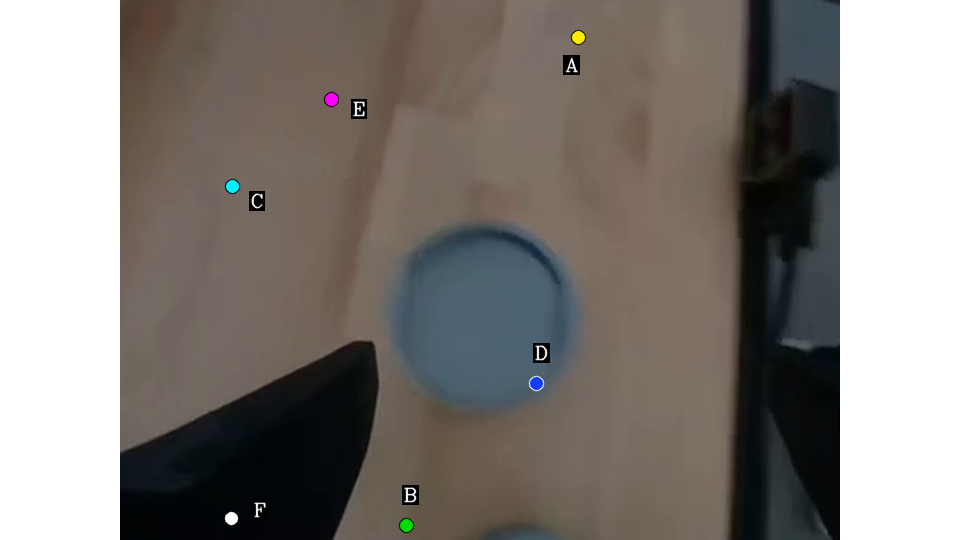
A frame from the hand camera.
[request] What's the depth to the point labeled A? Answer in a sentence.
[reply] The depth of the point labeled A is 33.0cm.
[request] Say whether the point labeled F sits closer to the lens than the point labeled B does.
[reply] Yes.
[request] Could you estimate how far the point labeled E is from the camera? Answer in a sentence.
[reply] The distance from the camera to the point labeled E is 30.1cm.
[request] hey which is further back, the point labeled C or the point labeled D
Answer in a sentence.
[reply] Between the point labeled C and the point labeled D, the greater distance from the camera belongs to the point labeled C.
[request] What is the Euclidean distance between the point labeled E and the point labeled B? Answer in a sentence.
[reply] Between the point labeled E and the point labeled B, the distance is 21.0cm.
